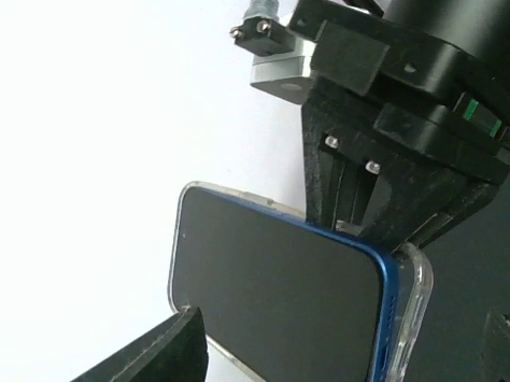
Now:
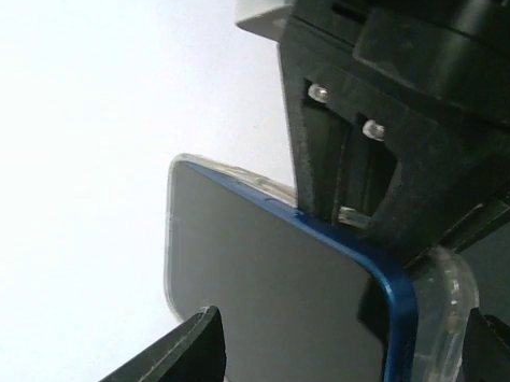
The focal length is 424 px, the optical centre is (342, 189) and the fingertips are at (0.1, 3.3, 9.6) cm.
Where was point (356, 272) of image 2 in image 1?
[358, 257]
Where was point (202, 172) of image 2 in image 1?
[218, 195]
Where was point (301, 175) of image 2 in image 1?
[312, 197]
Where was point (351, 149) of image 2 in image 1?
[345, 179]
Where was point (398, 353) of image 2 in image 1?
[389, 305]
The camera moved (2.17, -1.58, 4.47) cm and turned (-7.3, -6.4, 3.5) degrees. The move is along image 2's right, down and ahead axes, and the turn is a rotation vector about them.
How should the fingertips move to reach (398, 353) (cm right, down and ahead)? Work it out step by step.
In image 1: (389, 305)
Lens distortion: small
With the camera's turn undone = (389, 305) rotated by (7.3, 6.4, -3.5) degrees = (441, 246)
Disparity in y = 246 − 353 = -107 px
Pixels from centre = 246 − 189 = 57 px
Depth = (focal length × move down − pixels from centre × move ahead) / disparity = (424 × (-1.58) − 57 × 4.47) / (-107) = (-669.92 − 254.79) / (-107) = -924.71 / (-107) = 8.6 cm
Right of the camera = (x − centre x) × depth / focal length = (398 − 342) × 8.6 / 424 = 1.1 cm
Down from the camera = (y − centre y) × depth / focal length = (353 − 189) × 8.6 / 424 = 3.3 cm
From the fingertips = (right, down, depth) − fingertips = (1.1, 3.3, 8.6) − (0.1, 3.3, 9.6) = (1.0, 0.0, -1.0) cm
Is that point where the fingertips would close? yes
